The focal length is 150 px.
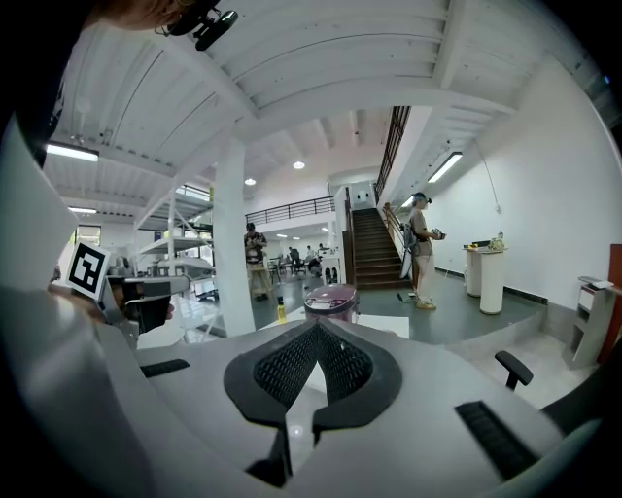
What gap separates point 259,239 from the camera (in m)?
2.795

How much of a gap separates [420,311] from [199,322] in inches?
103.53

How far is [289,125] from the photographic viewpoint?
1350 millimetres

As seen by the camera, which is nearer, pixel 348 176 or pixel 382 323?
pixel 382 323

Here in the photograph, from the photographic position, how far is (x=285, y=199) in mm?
7685

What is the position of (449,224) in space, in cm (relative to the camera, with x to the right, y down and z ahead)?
(318.4, -57.2, 283.5)

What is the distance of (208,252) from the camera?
562.4cm

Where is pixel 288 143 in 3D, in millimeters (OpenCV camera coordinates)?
(-1387, -4818, 5871)

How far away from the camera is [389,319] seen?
78.0cm

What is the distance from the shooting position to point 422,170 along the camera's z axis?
2770mm

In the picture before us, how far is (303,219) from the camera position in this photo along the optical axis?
287.52 inches

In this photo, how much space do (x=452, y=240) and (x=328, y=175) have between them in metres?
6.224

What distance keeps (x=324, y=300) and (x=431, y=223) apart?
4657 mm

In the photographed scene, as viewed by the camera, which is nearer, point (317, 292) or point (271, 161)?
point (317, 292)

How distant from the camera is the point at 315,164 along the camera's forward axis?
7208 mm

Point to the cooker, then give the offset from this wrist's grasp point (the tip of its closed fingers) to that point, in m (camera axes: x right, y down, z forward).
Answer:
(330, 301), offset (0.064, 0.184, 0.523)

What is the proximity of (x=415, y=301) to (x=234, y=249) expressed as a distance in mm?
2626

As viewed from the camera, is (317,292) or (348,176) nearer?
(317,292)
